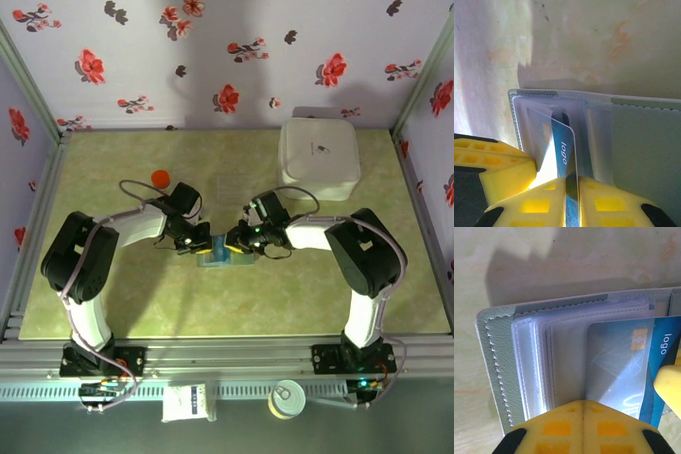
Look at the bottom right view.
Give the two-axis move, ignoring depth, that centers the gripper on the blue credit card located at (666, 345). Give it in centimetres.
right 4.3, then up 2.3

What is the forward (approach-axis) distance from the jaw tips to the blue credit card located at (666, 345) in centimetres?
1.6

